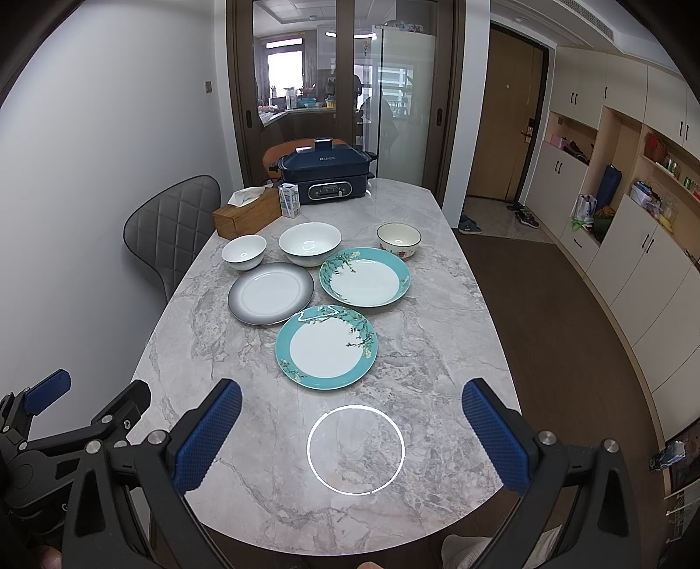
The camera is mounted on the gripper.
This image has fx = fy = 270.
Prompt: Which is closest to the camera between the spot at pixel [449, 177] and the spot at pixel [555, 454]?
A) the spot at pixel [449, 177]
B) the spot at pixel [555, 454]
Response: B

Prompt: For this image, is the spot at pixel [356, 271] less than 280 millimetres away from the camera?
A) No
B) Yes
Response: A

Prompt: Please give distance of the spot at pixel [356, 271] from the spot at pixel [520, 117].
A) 1609 millimetres
B) 739 millimetres
C) 3504 millimetres
Response: C

Prompt: So how far away from us is the spot at pixel [520, 117] in this picture?
A) 3878 millimetres
B) 2290 millimetres
C) 6568 millimetres
D) 1353 millimetres
Response: B

Prompt: Please tell me the depth of the spot at pixel [252, 191] as seen from the camera.
A) 772 millimetres
B) 251 millimetres
C) 440 millimetres
Response: A

